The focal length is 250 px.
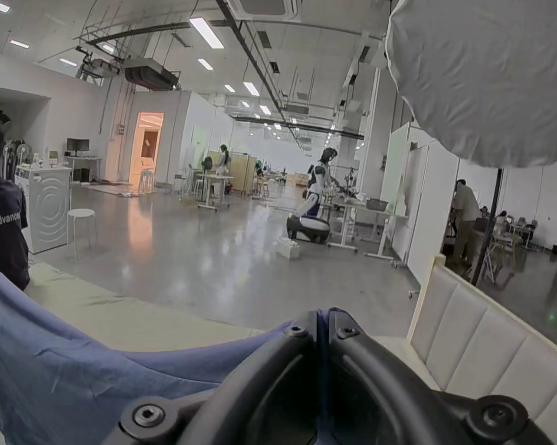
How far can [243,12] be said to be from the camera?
2658 mm

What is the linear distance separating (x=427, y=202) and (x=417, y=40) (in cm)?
248.3

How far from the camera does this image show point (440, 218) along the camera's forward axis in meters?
2.195

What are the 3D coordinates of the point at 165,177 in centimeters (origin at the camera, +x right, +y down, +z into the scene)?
(-332.8, -125.1, 670.5)

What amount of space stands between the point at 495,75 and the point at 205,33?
4789mm

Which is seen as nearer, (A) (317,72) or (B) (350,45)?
(B) (350,45)

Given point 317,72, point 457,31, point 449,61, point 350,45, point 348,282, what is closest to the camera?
point 457,31

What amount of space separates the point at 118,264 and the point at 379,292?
279.1 centimetres

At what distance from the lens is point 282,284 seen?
7.976 feet

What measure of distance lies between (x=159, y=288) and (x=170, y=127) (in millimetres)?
5999

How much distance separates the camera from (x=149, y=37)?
515.2 cm

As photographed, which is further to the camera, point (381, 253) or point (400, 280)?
point (381, 253)

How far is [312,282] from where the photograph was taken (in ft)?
8.343

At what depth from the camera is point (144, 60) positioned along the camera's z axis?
5.009 m

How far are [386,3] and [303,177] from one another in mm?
4716

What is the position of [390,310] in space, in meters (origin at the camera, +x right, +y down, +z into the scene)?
(1.002, 0.834, 2.021)

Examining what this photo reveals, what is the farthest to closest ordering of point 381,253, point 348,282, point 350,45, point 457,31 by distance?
1. point 350,45
2. point 381,253
3. point 348,282
4. point 457,31

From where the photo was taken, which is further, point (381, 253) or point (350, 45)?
point (350, 45)

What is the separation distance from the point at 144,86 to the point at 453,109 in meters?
8.000

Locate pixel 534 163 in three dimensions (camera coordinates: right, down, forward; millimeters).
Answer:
(907, -208, 529)

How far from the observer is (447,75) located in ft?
2.007

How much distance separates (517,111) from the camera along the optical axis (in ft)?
1.581

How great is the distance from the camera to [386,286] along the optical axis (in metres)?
2.560
